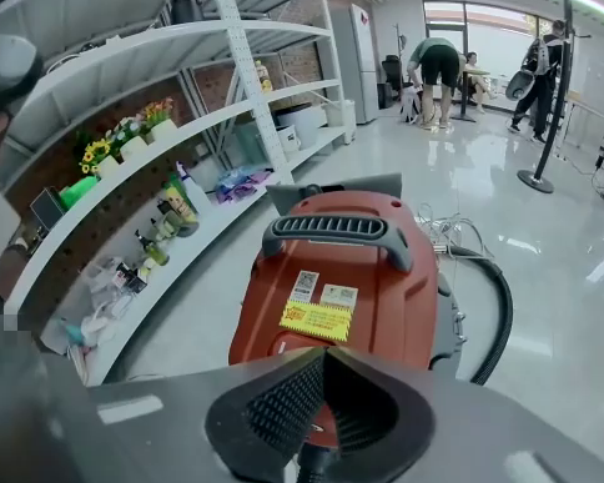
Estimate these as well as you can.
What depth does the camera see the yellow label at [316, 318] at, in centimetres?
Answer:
14.5 cm
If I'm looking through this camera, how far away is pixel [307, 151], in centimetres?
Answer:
124.4 cm
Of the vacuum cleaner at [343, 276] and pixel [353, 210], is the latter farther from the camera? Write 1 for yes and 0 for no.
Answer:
1
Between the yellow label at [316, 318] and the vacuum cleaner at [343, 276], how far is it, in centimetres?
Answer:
4.4 cm
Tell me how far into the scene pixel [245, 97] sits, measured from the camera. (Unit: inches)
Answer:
37.0 in
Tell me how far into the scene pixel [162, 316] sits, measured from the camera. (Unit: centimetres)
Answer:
77.1 cm
